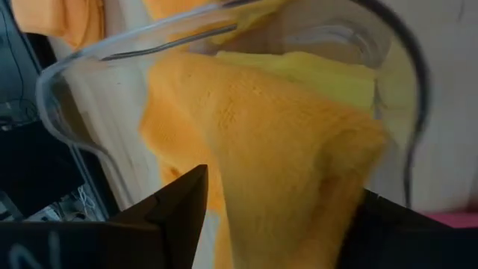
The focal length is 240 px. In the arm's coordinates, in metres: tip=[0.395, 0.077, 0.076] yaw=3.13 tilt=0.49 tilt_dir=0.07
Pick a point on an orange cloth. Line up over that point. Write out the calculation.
Orange cloth: at (284, 149)
Spot straight below the gripper: (263, 179)
Offset right in the image ≈ 0.015 m
Offset up in the image ≈ 0.025 m
Image right, in the arm's axes = (cos(yaw), sin(yaw)) = (cos(3.13), sin(3.13)) = (-1.000, 0.012)
Image up, in the arm's axes = (-sin(yaw), cos(yaw)) = (-0.012, -1.000)
Move = offset right × image right + offset up × image up = 0.015 × (-1.000, 0.012) + 0.025 × (-0.012, -1.000) = (-0.015, -0.025) m
Goal = tip + move = (0.395, 0.077) + (-0.015, -0.025) = (0.380, 0.052) m
Length of the move = √((-0.015)² + (-0.025)²) = 0.029 m
Lined up already (within 0.02 m)? 0.029 ≥ 0.02, so no
